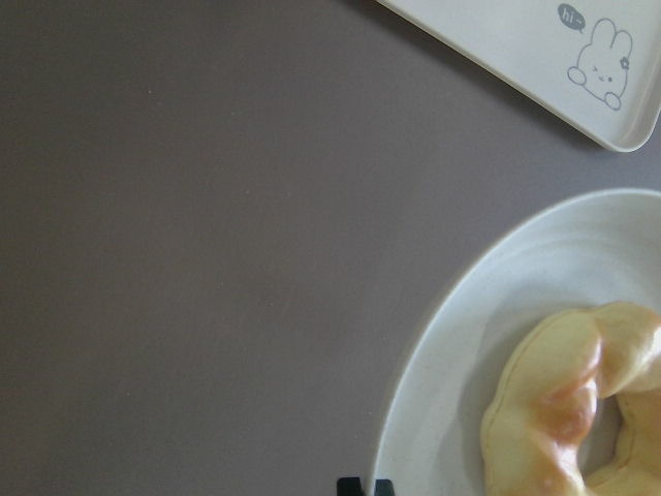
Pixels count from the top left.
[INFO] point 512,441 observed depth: 7.8 inches.
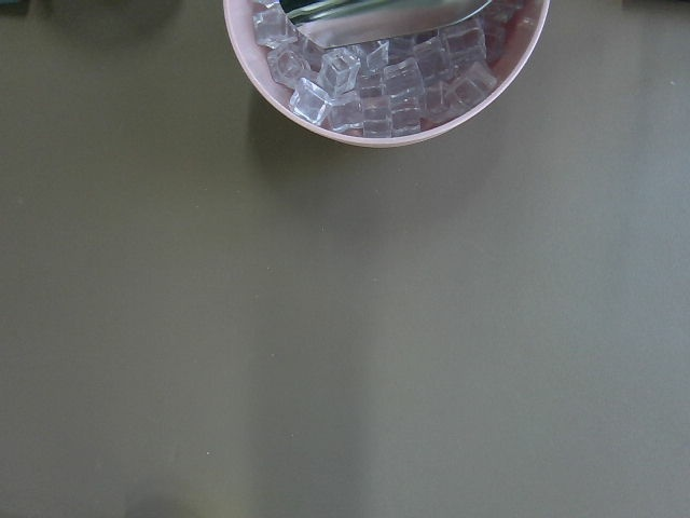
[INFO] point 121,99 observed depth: 16.4 inches.
